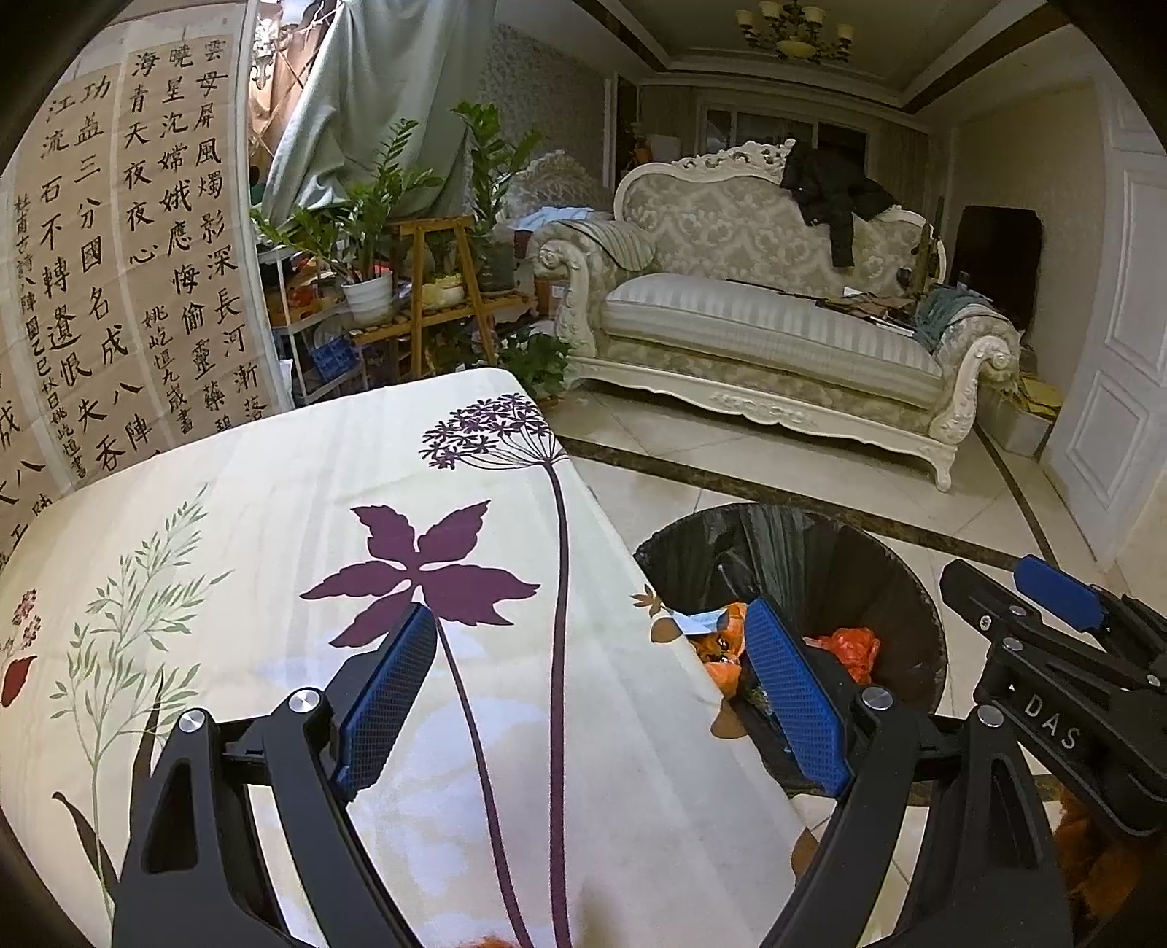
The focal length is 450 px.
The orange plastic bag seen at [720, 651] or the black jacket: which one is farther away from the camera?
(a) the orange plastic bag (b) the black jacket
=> b
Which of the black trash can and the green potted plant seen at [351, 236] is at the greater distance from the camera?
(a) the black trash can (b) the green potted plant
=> b
